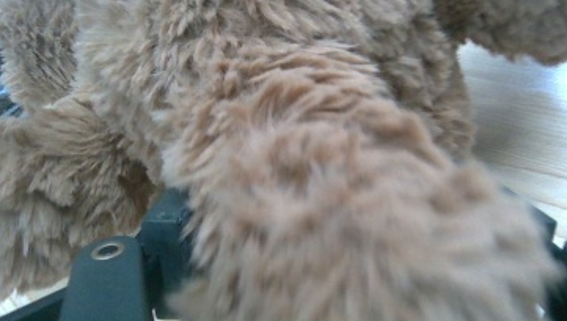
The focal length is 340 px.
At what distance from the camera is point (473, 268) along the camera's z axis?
0.059 meters

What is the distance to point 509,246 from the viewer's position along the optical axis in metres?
0.063

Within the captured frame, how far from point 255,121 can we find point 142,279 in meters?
0.039

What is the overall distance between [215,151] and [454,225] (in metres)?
0.052

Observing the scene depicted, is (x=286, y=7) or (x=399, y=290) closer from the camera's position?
(x=399, y=290)

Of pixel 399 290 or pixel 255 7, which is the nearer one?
pixel 399 290

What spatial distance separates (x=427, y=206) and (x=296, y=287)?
0.096 feet

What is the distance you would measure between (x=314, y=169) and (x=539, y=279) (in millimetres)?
48

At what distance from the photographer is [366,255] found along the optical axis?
0.198ft

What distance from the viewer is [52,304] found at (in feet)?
0.234

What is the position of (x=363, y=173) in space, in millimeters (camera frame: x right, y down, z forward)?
(16, 3, 68)

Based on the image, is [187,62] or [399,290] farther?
[187,62]

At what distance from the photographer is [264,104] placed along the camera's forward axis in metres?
0.077

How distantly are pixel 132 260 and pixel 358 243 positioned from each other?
4.6cm

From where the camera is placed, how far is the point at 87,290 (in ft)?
0.212

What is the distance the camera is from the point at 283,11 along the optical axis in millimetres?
81

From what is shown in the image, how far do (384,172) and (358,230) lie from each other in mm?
13

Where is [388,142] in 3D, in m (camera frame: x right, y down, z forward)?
(0.023, -0.004, 0.073)

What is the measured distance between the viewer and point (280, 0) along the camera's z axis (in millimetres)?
81

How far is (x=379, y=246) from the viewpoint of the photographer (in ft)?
0.199

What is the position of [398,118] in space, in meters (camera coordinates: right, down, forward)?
(0.025, -0.009, 0.072)
